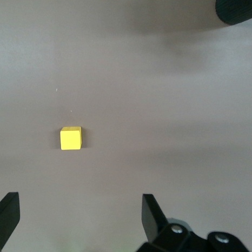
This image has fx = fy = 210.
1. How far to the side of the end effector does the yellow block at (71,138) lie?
Left 5.0 cm.
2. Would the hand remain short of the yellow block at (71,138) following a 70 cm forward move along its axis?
No.
